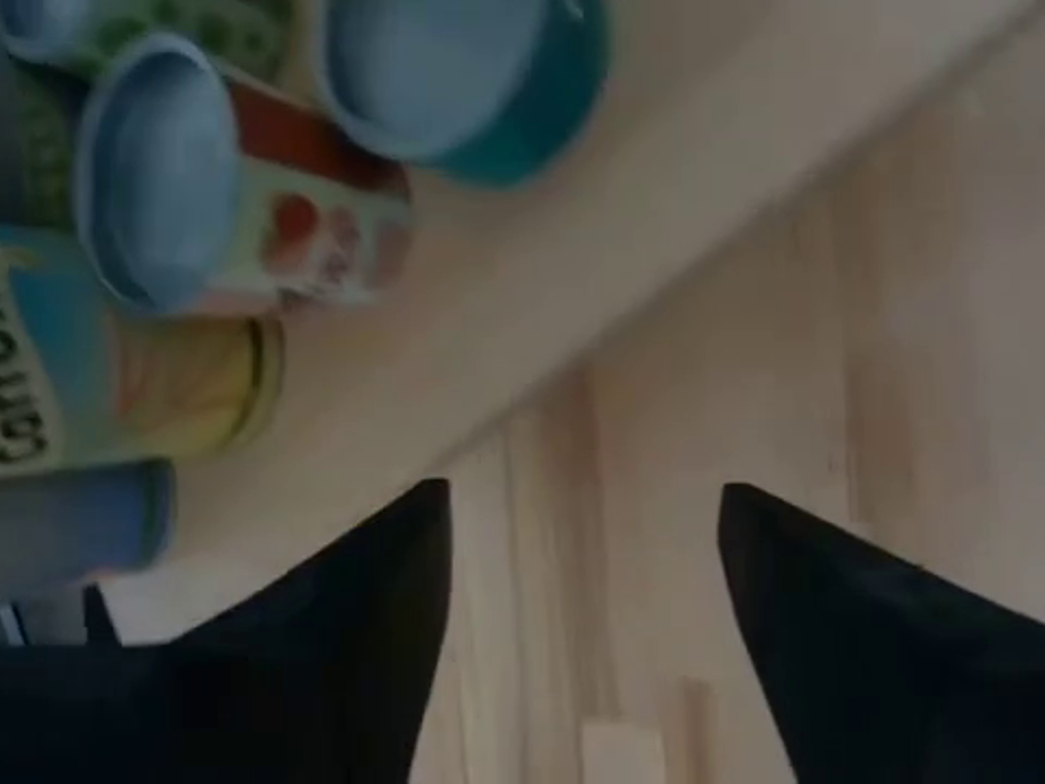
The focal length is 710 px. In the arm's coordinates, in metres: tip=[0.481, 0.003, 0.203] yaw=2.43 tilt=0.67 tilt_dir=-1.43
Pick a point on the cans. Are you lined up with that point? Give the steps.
Cans: at (162, 186)
Where the gripper would land, going straight down: (825, 475)
Error right in the image ≈ -0.114 m
Error up in the image ≈ 0.075 m
Image right, in the arm's axes = (cos(yaw), sin(yaw)) = (cos(2.43), sin(2.43)) = (-0.757, 0.653)
Image up, in the arm's axes = (-sin(yaw), cos(yaw)) = (-0.653, -0.757)
Move = error right × image right + error up × image up = -0.114 × (-0.757, 0.653) + 0.075 × (-0.653, -0.757) = (0.037, -0.131) m
Target = tip + move = (0.481, 0.003) + (0.037, -0.131) = (0.518, -0.128) m
Distance to move = √(0.037² + (-0.131)²) = 0.136 m
Lined up (within 0.02 m)? 0.136 ≥ 0.02, so no
